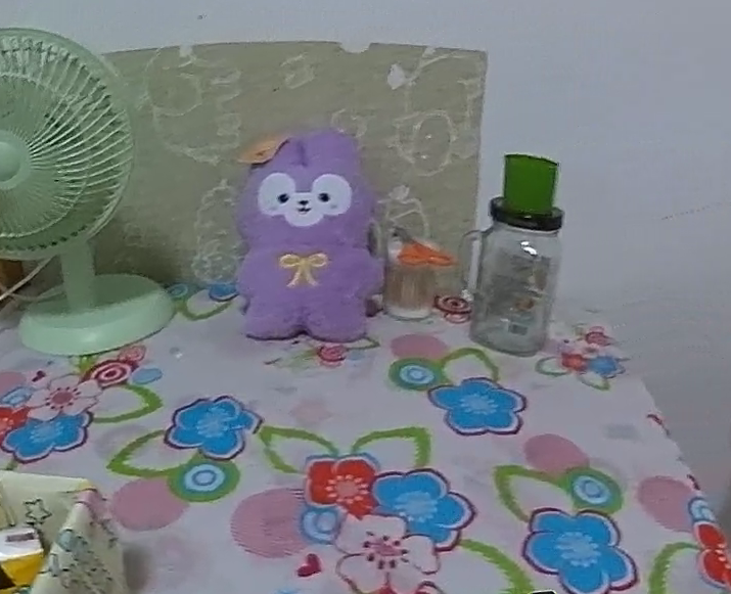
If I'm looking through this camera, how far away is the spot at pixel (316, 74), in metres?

0.652

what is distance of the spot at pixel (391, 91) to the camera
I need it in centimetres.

66.0

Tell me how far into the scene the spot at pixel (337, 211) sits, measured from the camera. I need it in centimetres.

61.3

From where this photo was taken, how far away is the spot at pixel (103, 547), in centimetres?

25.9

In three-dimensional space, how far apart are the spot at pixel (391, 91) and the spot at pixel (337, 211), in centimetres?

15.8

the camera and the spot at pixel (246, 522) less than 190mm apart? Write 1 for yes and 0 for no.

0

